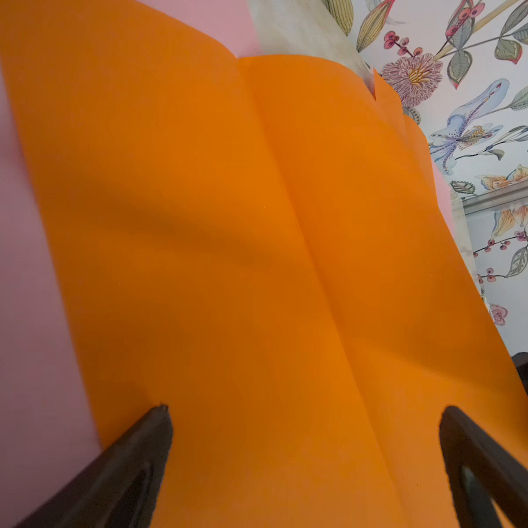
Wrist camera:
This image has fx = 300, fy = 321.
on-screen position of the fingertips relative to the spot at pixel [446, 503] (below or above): Above
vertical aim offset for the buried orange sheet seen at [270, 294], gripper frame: 0.6 in up
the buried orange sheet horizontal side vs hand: Left
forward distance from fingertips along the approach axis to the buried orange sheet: 1.9 in
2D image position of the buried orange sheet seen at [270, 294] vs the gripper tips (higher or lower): Higher
